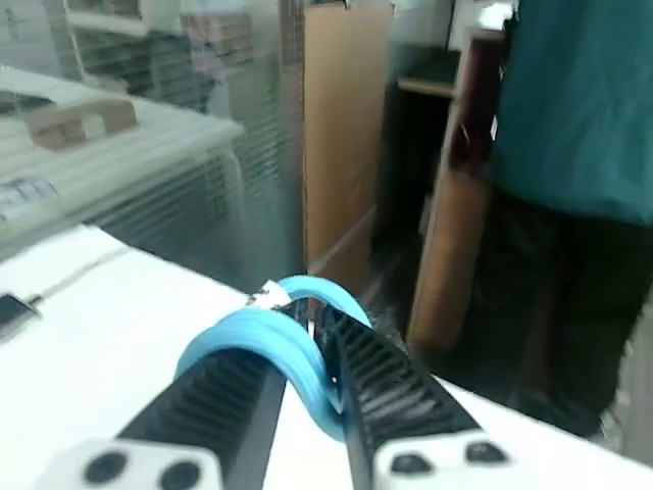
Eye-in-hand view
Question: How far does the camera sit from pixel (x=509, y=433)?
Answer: Pixel (x=509, y=433) sits about 42.2 centimetres away.

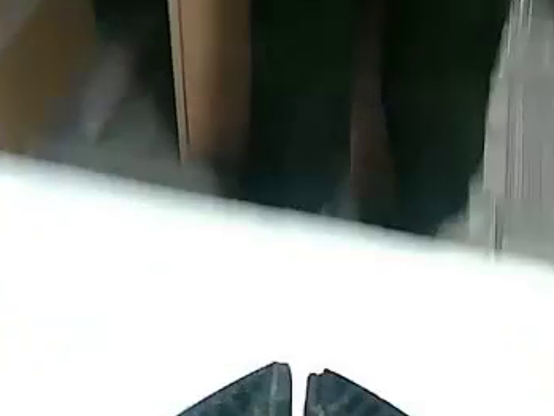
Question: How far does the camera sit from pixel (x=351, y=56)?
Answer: Pixel (x=351, y=56) sits about 97.2 centimetres away.

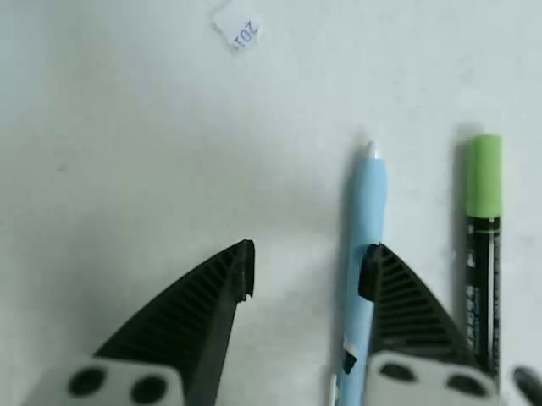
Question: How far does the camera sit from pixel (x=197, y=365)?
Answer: Pixel (x=197, y=365) sits about 8.4 centimetres away.

